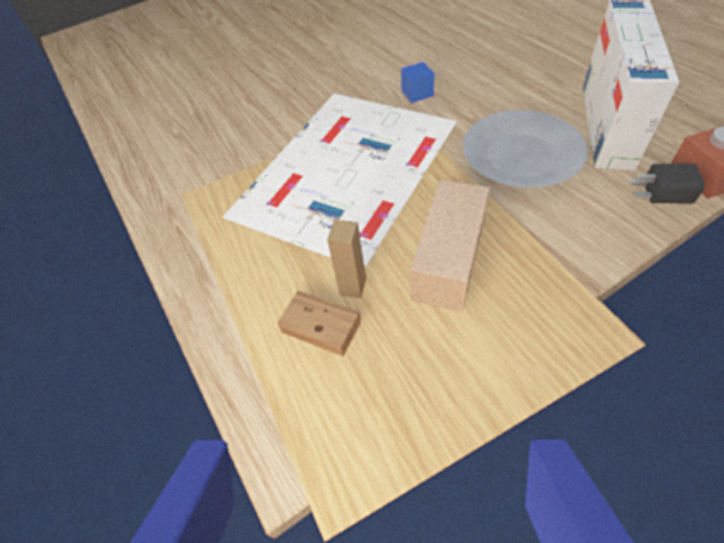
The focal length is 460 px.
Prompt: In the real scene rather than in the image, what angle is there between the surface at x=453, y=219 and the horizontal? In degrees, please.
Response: 0

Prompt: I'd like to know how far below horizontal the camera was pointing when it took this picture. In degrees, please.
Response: 53

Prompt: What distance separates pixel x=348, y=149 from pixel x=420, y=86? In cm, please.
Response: 16

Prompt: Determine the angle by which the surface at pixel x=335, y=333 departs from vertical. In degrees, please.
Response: 90

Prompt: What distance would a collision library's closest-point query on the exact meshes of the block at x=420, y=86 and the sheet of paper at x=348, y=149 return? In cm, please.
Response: 2

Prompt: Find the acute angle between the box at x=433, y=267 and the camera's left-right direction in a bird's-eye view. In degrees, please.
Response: 72

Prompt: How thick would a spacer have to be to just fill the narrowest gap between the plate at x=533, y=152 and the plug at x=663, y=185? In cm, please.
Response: 6

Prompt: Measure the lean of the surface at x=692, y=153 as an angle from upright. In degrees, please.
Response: 1

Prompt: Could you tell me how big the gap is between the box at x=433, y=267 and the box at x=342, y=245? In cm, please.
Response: 5

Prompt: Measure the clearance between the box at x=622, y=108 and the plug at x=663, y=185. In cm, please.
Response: 2

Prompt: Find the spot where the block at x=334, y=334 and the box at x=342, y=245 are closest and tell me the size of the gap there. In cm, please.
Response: 2

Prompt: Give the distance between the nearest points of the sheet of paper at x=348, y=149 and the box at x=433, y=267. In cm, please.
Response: 5

